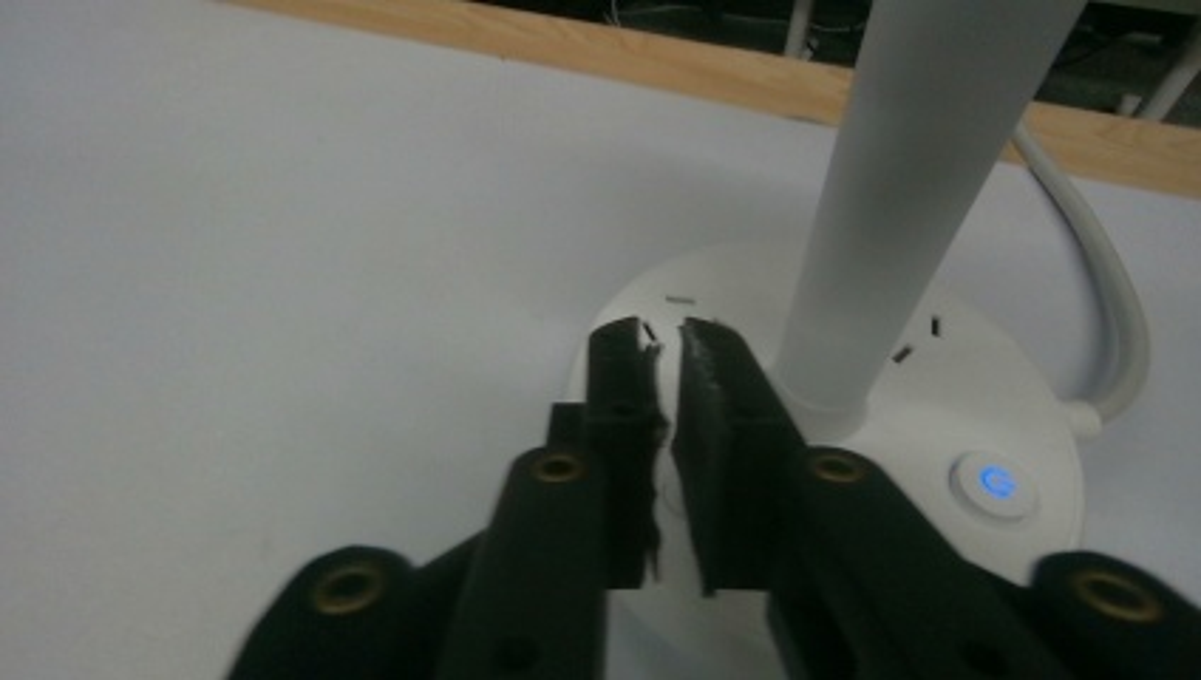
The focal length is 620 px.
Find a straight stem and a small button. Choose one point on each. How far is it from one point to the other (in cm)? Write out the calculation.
Straight stem: pixel (910, 185), depth ~ 8.7 cm
Small button: pixel (1001, 483), depth ~ 12.7 cm
Offset in the image plane ~ 6.5 cm
Depth offset = 12.7 - 8.7 = 4.0 cm
Total distance = sqrt(offset in the image plane**2 + depth offset**2) = sqrt(6.5**2 + 4.0**2) = 7.6 cm
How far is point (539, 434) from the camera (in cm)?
17.2
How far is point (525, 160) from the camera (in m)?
0.256
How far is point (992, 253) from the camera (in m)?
0.217
